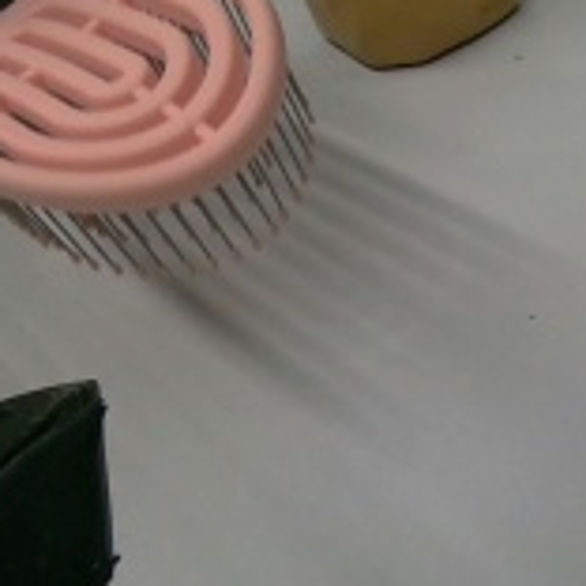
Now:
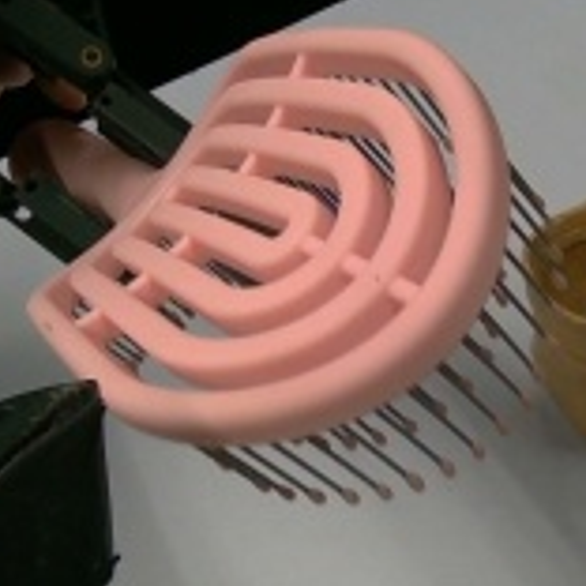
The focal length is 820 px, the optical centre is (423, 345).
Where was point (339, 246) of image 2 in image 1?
moved
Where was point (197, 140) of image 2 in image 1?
moved
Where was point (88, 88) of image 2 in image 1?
moved
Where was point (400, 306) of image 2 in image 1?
moved
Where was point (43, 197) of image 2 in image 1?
moved
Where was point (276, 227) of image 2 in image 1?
moved
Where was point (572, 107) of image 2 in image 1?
out of view
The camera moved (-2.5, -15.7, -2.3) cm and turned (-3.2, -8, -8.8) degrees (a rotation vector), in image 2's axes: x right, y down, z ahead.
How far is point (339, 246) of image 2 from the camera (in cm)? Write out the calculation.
Same point in image 1: it moved, so can't triangulate
Estimated depth ≈ 11.2 cm
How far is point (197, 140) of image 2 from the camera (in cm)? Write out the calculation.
Same point in image 1: it moved, so can't triangulate
Estimated depth ≈ 16.9 cm
